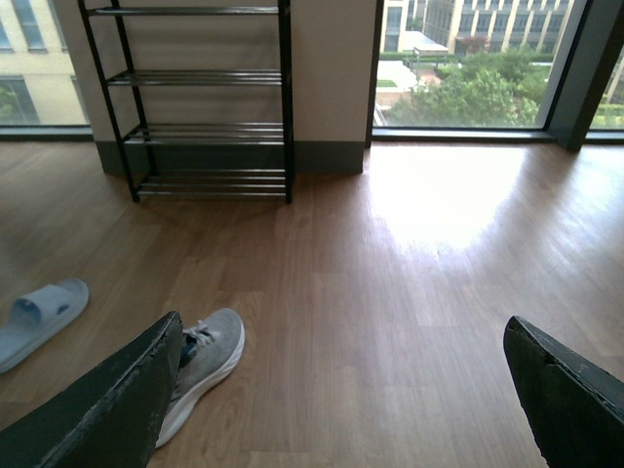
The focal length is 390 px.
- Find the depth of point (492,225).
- 1115 millimeters
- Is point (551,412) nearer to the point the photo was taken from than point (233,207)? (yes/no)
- yes
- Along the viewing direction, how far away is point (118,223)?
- 1080 millimeters
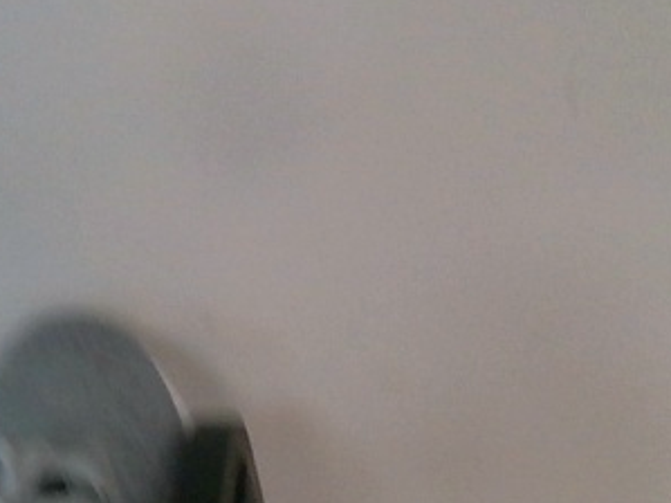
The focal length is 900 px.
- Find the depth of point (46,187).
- 278 millimeters
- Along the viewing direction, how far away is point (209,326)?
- 330 millimeters
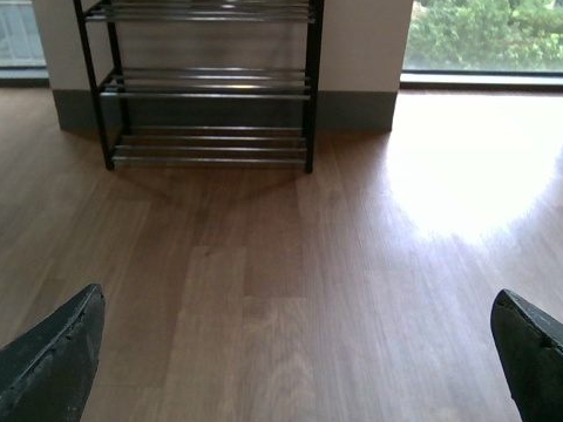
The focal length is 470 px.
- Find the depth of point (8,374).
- 69 millimeters
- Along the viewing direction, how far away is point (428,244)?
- 922 millimeters
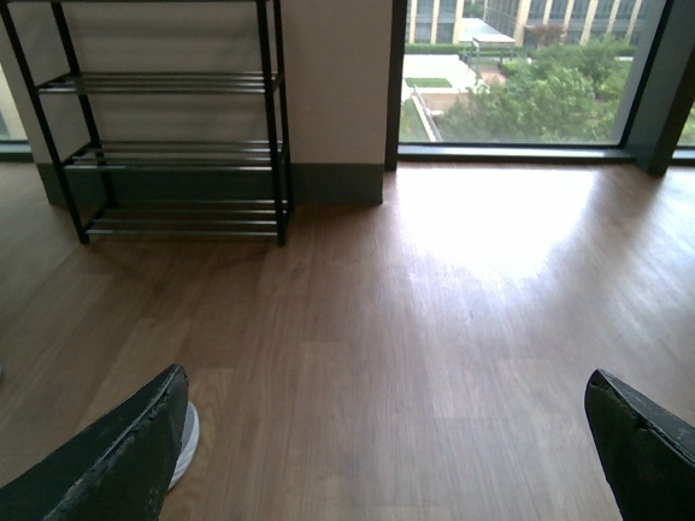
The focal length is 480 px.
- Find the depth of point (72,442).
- 73 millimeters
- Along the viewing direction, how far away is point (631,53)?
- 1542 millimeters
